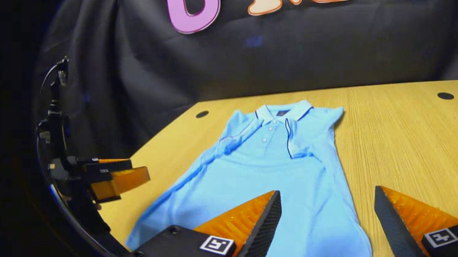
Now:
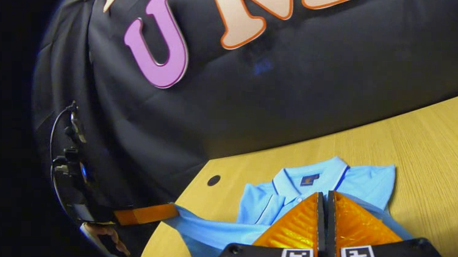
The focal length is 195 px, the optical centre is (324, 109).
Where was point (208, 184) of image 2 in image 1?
[196, 116]
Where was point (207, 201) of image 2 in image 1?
[195, 126]
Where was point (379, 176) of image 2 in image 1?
[332, 112]
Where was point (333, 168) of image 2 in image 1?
[301, 107]
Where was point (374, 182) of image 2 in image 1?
[328, 115]
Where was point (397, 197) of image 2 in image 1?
[341, 124]
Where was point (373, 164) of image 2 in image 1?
[330, 107]
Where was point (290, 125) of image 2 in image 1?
[276, 78]
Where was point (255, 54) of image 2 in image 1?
[267, 22]
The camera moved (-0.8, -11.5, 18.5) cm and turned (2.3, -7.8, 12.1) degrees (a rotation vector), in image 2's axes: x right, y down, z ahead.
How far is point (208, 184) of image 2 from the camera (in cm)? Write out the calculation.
Same point in image 1: (196, 116)
Lens distortion: too large to triangulate
Depth by eye ≈ 47.2 cm
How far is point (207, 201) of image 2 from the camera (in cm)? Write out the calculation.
Same point in image 1: (195, 126)
Lens distortion: too large to triangulate
Depth by eye ≈ 39.4 cm
